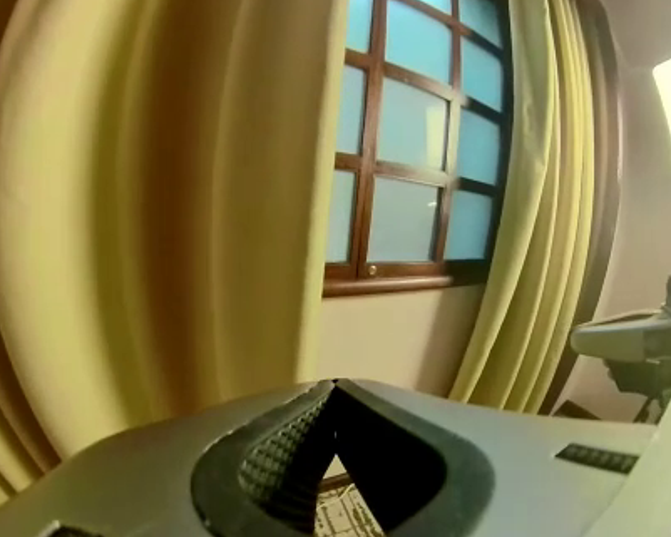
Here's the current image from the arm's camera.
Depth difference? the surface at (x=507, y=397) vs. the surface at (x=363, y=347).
13.8 cm.
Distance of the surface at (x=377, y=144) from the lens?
58.3 cm.
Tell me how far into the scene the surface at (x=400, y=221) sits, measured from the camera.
67.1 cm.
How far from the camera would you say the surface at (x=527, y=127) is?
57.4 cm.
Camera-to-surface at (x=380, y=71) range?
52.9 cm.
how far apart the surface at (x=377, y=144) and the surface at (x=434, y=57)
35.5 cm.
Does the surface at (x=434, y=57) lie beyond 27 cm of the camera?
Yes.
